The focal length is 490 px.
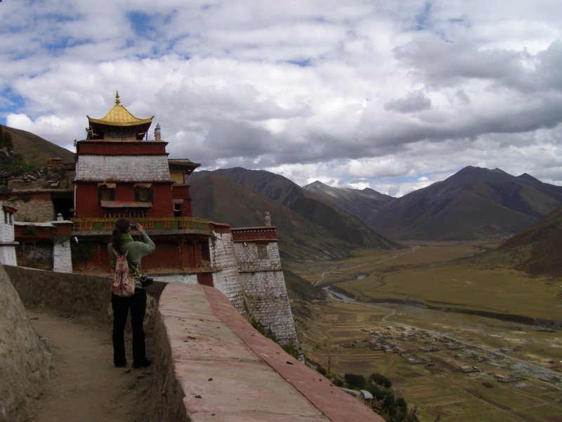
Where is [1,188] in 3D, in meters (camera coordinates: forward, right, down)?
(19.80, -11.25, -0.89)

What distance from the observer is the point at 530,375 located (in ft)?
110

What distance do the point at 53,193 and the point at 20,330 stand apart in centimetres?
2002

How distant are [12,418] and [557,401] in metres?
31.8

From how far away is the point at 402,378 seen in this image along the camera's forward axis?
33.3 meters

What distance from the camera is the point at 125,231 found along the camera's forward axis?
607cm

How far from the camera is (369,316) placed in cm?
5694

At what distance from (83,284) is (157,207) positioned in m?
13.4

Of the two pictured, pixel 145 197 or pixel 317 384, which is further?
pixel 145 197

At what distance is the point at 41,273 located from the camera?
1066 centimetres

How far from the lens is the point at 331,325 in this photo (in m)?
51.9

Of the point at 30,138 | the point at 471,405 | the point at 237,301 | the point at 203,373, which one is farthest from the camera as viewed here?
the point at 30,138

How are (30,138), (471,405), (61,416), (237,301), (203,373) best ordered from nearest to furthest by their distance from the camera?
1. (203,373)
2. (61,416)
3. (237,301)
4. (471,405)
5. (30,138)

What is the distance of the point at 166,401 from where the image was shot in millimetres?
3480

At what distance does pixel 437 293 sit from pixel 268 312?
5513 cm

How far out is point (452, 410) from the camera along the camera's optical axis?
1069 inches

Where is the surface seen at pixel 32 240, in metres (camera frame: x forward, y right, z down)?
(19.44, -9.79, 1.15)

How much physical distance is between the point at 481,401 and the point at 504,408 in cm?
140

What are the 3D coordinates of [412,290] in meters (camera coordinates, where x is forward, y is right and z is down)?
(76.69, 20.50, 12.41)

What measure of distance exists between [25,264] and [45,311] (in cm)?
1028

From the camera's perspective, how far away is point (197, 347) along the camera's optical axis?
4.00 meters

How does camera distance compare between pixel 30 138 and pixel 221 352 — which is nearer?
pixel 221 352

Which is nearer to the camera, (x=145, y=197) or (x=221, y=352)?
(x=221, y=352)
